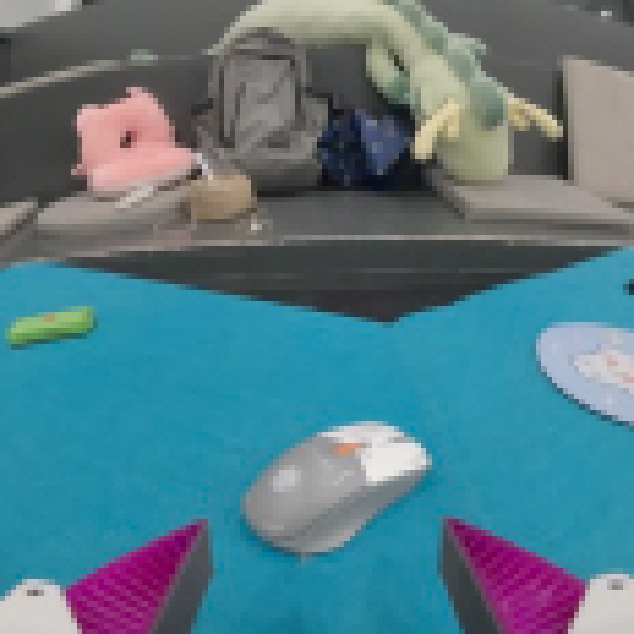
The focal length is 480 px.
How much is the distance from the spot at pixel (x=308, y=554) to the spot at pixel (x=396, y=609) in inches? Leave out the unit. 2.4
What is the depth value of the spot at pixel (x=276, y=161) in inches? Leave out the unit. 43.1
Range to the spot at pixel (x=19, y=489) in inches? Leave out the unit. 11.5
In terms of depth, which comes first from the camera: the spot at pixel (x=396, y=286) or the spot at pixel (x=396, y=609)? spot at pixel (x=396, y=609)
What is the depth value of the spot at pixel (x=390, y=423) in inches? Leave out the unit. 14.3
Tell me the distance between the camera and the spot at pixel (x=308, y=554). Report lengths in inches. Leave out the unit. 9.9
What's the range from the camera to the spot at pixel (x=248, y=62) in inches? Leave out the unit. 42.8
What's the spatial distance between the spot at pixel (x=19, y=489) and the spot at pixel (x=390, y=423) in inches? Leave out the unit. 11.6
